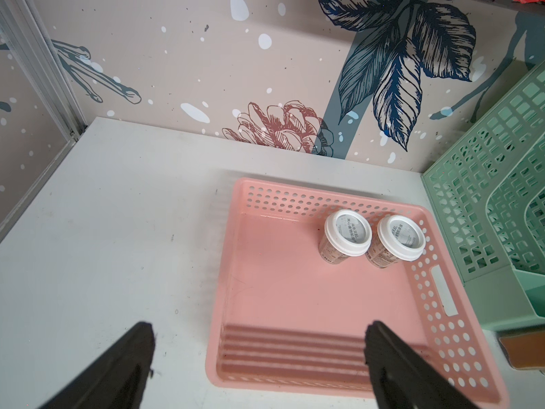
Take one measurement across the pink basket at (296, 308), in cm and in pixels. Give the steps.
Actual size ≈ 33.1 cm
Edges: (218, 281), (468, 300)
Apparent size = sqrt((468 - 218)^2 + (300 - 281)^2) = 251 px
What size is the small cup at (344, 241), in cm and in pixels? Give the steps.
Actual size ≈ 8.2 cm
Edges: (339, 262), (353, 211)
Apparent size = sqrt((353 - 339)^2 + (262 - 211)^2) = 53 px
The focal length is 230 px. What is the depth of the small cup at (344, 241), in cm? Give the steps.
Depth = focal length * actual size / apparent size = 230 * 8.2 / 53 = 35.6 cm
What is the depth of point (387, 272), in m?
0.41
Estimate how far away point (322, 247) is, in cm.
39.5
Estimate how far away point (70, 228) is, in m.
0.37
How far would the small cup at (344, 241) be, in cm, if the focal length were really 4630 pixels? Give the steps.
Depth = focal length * actual size / apparent size = 4630 * 8.2 / 53 = 716.3 cm
